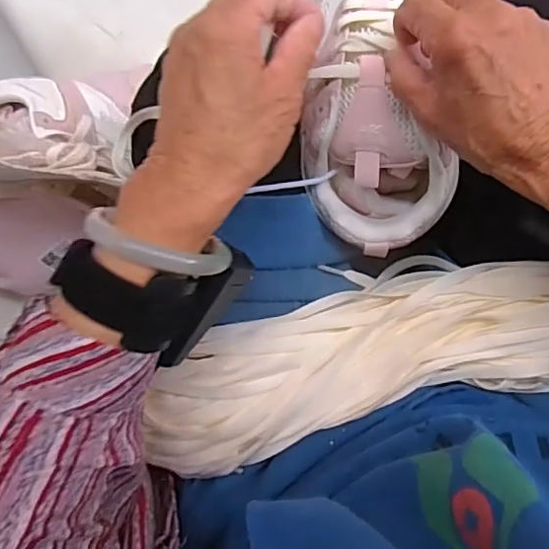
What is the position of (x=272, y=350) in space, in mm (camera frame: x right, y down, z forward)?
(1, 46, 369)

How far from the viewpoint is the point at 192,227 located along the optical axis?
259 mm

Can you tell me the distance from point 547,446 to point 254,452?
17.0cm

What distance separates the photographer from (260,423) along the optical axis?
1.184 ft

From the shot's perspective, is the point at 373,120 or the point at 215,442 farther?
the point at 215,442

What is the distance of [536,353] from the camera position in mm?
327

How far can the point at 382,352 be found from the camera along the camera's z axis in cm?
35.1

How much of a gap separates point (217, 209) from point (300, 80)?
0.077 metres

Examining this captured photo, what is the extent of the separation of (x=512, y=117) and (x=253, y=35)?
0.424ft

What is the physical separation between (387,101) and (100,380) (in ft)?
0.709

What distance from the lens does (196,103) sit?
0.253 m

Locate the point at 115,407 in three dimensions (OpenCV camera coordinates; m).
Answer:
(-0.068, 0.056, 0.271)

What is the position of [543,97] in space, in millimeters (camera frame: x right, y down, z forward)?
(131, -86, 252)

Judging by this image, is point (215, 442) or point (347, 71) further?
point (215, 442)

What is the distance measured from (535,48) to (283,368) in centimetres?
23.4

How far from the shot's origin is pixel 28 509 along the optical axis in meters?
0.254

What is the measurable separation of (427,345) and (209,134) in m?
0.184

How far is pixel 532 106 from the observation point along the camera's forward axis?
0.250m

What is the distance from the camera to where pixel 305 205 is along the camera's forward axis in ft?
1.197

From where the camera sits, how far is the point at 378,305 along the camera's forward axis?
36.2 cm
